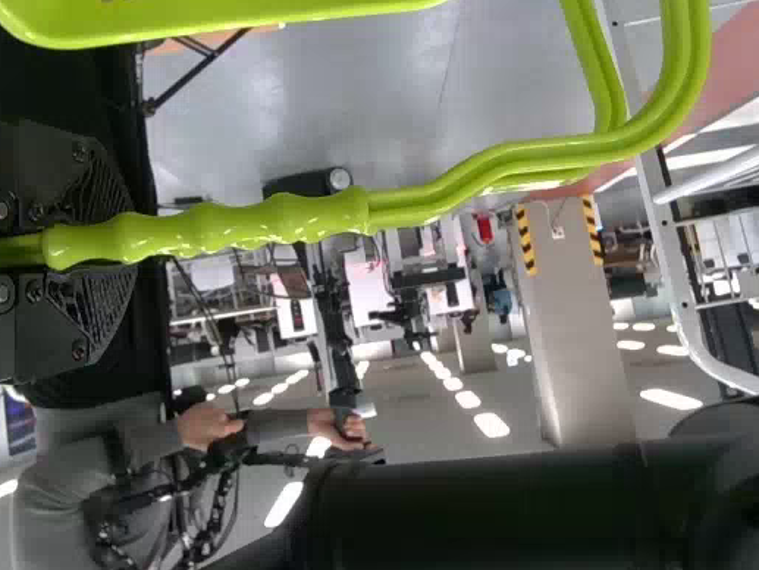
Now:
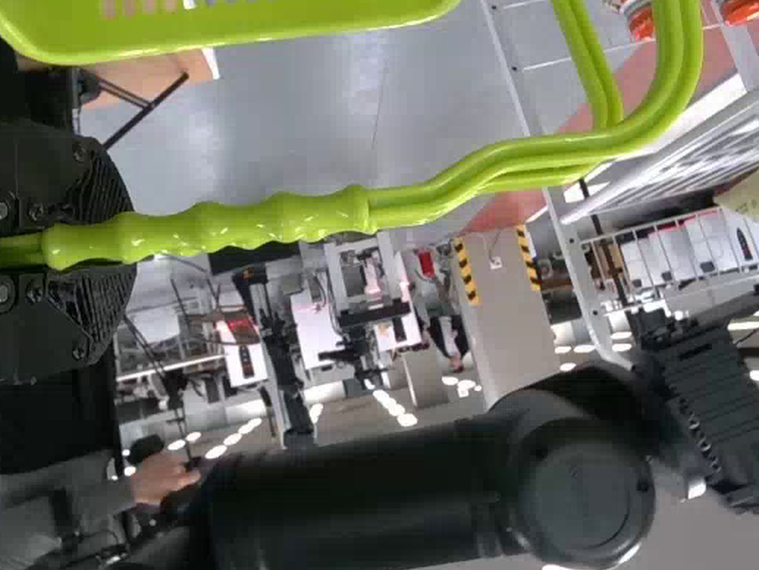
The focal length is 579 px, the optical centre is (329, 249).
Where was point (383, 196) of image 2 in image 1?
moved
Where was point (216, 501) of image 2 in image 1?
moved
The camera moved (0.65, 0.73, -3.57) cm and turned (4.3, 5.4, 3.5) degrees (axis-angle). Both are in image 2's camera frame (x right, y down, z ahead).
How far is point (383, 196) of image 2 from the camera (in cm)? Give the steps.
Same point in image 1: it moved, so can't triangulate
Depth ≈ 18.6 cm
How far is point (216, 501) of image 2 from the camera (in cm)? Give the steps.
Same point in image 1: it moved, so can't triangulate
Depth ≈ 32.8 cm
